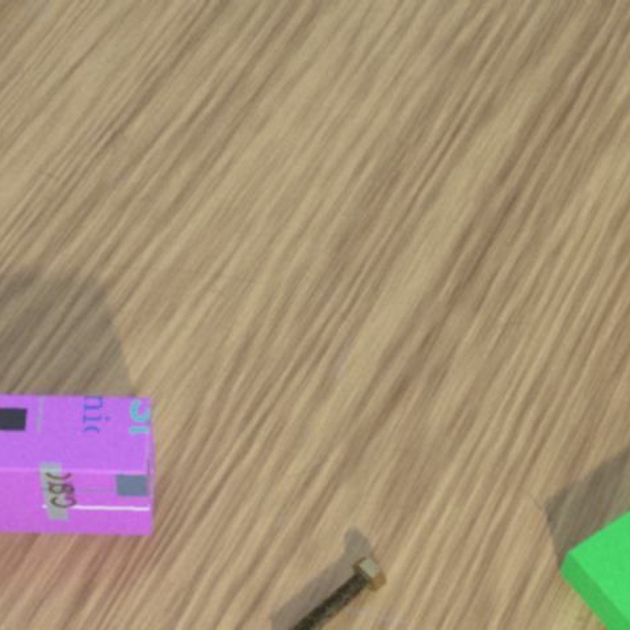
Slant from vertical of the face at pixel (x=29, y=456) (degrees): 90
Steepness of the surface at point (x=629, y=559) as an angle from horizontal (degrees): 0
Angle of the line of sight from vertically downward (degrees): 34
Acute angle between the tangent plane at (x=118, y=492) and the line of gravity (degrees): 0
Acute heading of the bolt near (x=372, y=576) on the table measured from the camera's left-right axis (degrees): 44
